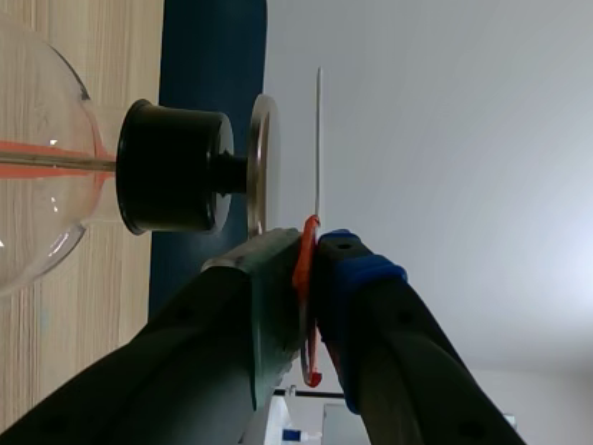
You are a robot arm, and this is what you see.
<question>For this image, determine the depth of the spot at pixel (x=103, y=85). (Unit: centimeters)</question>
<answer>The camera is 43.2 centimeters from the spot at pixel (x=103, y=85).</answer>
<question>For this image, determine the depth of the spot at pixel (x=556, y=256). (Unit: centimeters)</question>
<answer>The camera is 163.3 centimeters from the spot at pixel (x=556, y=256).</answer>
<question>For this image, determine the depth of the spot at pixel (x=66, y=100). (Unit: centimeters)</question>
<answer>The camera is 16.1 centimeters from the spot at pixel (x=66, y=100).</answer>
<question>For this image, determine the depth of the spot at pixel (x=158, y=284). (Unit: centimeters)</question>
<answer>The camera is 59.3 centimeters from the spot at pixel (x=158, y=284).</answer>
<question>For this image, determine the depth of the spot at pixel (x=355, y=25). (Unit: centimeters)</question>
<answer>The camera is 105.2 centimeters from the spot at pixel (x=355, y=25).</answer>
<question>For this image, determine the depth of the spot at pixel (x=398, y=80). (Unit: centimeters)</question>
<answer>The camera is 115.3 centimeters from the spot at pixel (x=398, y=80).</answer>
<question>Can you tell if the spot at pixel (x=300, y=23) is more than 200 centimeters away from the camera?</question>
<answer>no</answer>
<question>Using depth, how far is the spot at pixel (x=398, y=80) from the spot at pixel (x=103, y=85), in centimeters?</question>
<answer>Somewhere around 82.7 centimeters.</answer>
